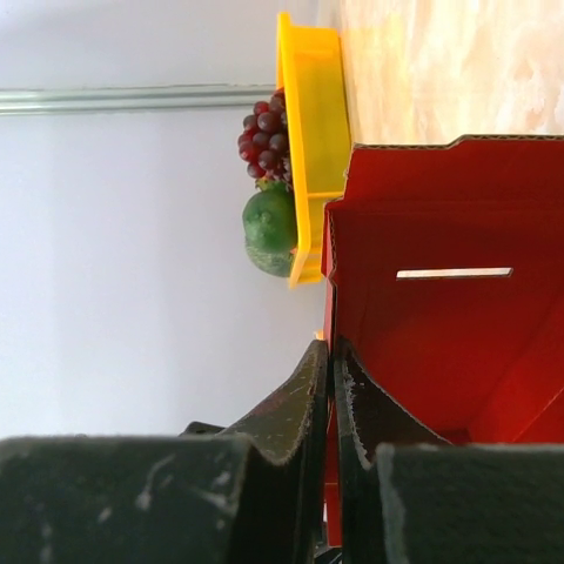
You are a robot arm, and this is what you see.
Input: How far should the jaws open to grab the green fruit @ (269,220) in m?
Output: 0.052 m
Input: Checking: how far is the paper box @ (502,351) from my camera right now in m?
Output: 0.175 m
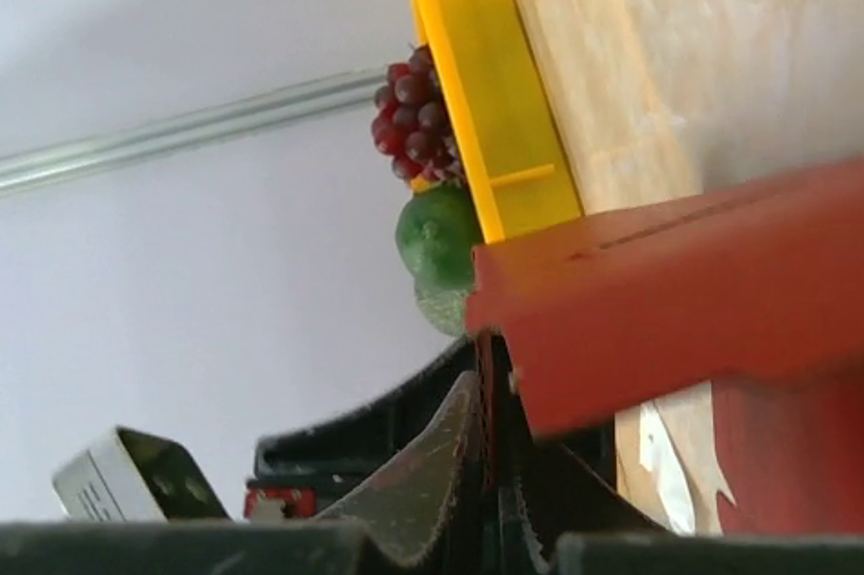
Input: Checking: how far is the green fruit @ (437,228) from my camera right now in m?
Output: 0.420 m
